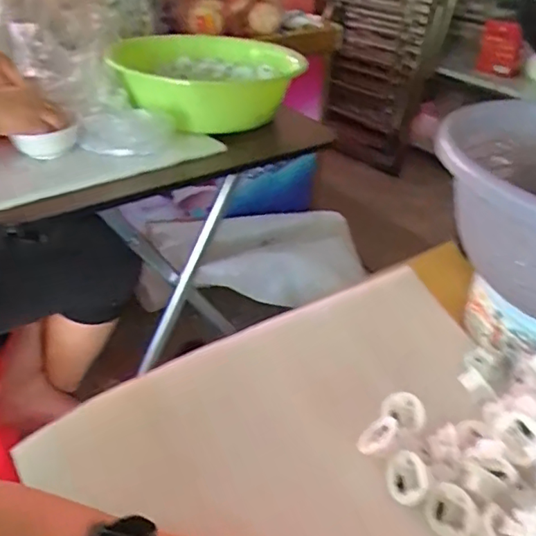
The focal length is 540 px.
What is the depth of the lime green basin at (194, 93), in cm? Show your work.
Edge pixels: (105, 57), (304, 72)
Physical span ≈ 37.2 cm
Apparent span = sqrt((304 - 105)^2 + (72 - 57)^2) = 200 px
Distance from the camera = focal length * physical span / apparent span = 540 * 37.2 / 200 = 100.4 cm
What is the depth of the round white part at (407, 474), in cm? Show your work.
Edge pixels: (407, 450), (407, 506)
Physical span ≈ 3.7 cm
Apparent span = 506 - 450 = 56 px
Distance from the camera = focal length * physical span / apparent span = 540 * 3.7 / 56 = 35.7 cm
